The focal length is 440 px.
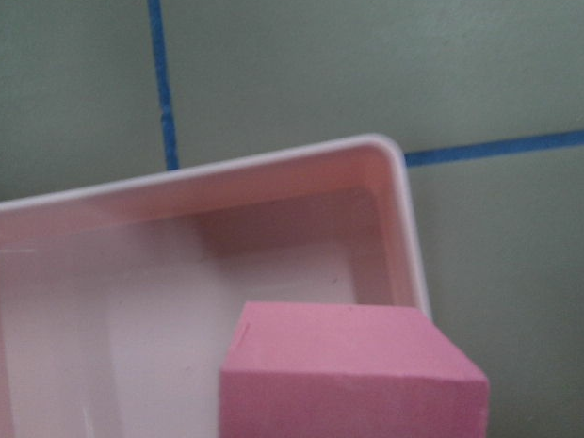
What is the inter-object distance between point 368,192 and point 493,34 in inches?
5.23

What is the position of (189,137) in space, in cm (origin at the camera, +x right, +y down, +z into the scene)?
(-7.6, -6.0, 32.5)

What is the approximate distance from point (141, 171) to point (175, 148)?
32mm

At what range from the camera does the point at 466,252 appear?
287 millimetres

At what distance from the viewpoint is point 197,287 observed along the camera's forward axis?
0.316 meters

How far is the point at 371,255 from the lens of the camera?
0.295m

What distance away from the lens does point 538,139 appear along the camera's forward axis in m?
0.281

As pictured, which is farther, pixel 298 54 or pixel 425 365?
pixel 298 54

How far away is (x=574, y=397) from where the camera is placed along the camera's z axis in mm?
273

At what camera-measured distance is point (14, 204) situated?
23.1cm

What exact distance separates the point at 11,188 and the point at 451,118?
1.118 feet

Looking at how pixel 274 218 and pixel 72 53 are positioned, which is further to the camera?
pixel 72 53

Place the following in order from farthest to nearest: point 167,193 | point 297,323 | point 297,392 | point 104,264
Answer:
point 104,264 → point 167,193 → point 297,323 → point 297,392

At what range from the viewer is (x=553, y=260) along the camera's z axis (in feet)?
0.911

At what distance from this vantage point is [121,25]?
1.111 feet

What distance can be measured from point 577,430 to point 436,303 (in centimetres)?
11.5

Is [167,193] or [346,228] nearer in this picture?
[167,193]

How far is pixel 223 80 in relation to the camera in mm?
322

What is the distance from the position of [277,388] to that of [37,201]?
0.197 metres

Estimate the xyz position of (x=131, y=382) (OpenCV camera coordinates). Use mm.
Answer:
(-119, 121, 323)

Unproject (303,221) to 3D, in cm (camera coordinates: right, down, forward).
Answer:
(0.8, 0.2, 30.4)

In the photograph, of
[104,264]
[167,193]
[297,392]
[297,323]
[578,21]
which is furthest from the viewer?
[104,264]

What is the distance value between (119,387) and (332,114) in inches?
10.02
